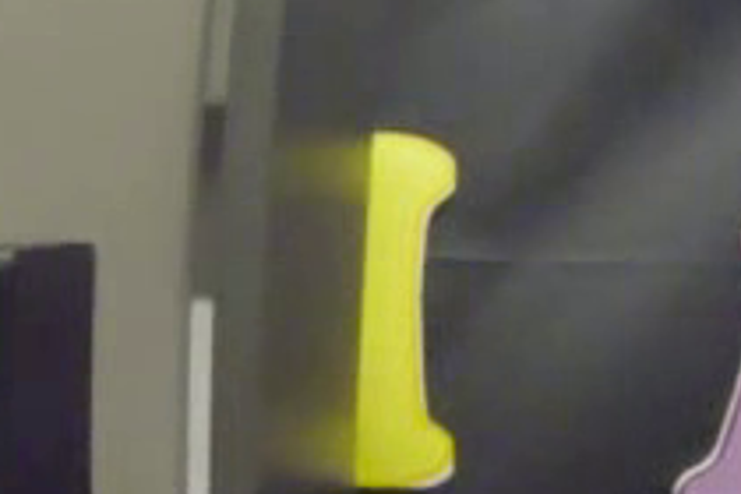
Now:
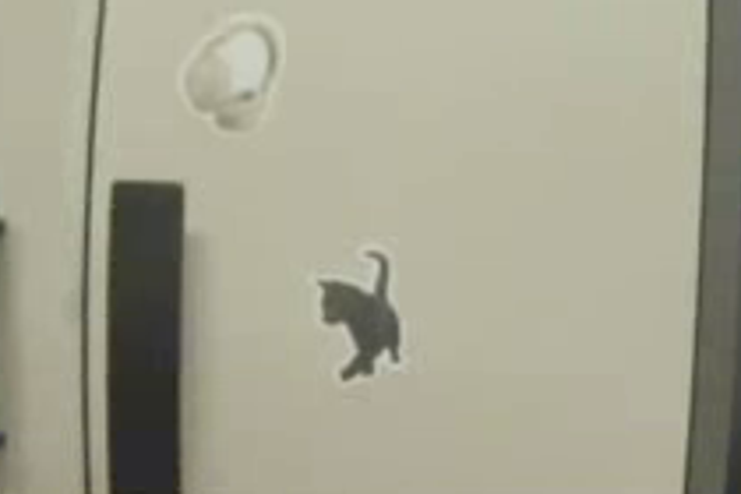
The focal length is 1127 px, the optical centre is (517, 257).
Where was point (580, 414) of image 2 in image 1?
hidden
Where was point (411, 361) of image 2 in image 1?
out of view
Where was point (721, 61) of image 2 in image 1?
[249, 15]
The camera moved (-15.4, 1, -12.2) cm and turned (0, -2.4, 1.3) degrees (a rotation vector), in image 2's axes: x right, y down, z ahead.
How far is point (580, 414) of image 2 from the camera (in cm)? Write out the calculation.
Same point in image 1: hidden, so can't triangulate
Depth by eye ≈ 45.8 cm
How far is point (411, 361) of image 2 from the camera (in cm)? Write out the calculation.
Same point in image 1: out of view, so can't triangulate
Depth by eye ≈ 45.1 cm
